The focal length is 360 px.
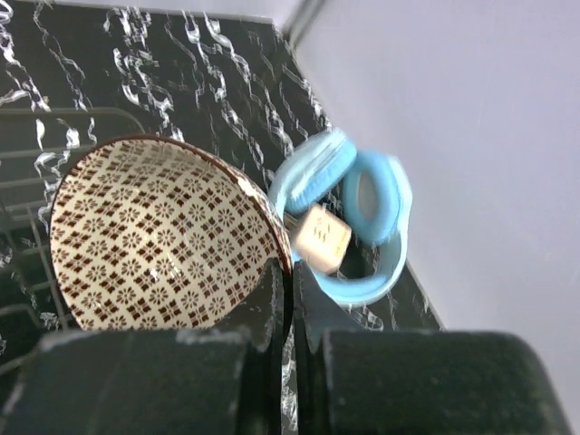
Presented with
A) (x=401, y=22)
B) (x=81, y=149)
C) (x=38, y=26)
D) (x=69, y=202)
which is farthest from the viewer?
(x=401, y=22)

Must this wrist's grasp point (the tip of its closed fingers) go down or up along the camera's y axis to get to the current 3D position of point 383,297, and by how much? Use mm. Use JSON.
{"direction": "down", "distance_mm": 81}

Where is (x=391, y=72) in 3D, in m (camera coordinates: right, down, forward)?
(0.143, -0.216, 0.515)

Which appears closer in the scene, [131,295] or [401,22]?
[131,295]

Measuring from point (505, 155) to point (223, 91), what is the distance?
37.1 cm

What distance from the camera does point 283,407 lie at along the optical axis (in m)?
0.081

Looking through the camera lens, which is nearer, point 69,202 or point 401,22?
point 69,202

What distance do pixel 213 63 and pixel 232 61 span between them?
0.107 ft

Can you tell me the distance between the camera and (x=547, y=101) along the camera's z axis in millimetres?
385

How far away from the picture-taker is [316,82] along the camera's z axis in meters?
0.609

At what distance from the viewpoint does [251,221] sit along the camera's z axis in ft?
0.520

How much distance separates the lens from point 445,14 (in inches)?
17.29

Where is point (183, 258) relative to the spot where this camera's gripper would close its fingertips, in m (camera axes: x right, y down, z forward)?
(-0.054, 0.000, 0.031)

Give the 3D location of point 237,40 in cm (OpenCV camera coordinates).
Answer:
(-8.5, -27.5, 53.6)

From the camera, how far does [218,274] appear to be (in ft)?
0.573

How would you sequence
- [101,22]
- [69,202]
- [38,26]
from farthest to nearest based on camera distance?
[101,22], [38,26], [69,202]

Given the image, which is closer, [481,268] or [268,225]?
[268,225]

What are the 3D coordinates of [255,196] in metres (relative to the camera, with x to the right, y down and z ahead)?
(-0.014, -0.009, 0.133)

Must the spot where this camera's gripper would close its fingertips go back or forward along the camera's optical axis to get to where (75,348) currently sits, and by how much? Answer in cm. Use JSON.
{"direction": "back", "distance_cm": 11.7}

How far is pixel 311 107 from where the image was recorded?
1.815 feet

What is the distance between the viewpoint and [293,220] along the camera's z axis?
15.63 inches

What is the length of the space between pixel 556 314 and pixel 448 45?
1.189 feet

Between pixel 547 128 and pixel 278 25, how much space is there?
0.442 meters

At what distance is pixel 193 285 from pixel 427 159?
42.7 cm

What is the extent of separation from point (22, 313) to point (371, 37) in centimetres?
54.0

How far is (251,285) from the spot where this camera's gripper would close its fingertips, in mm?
26

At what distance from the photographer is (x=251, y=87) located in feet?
1.670
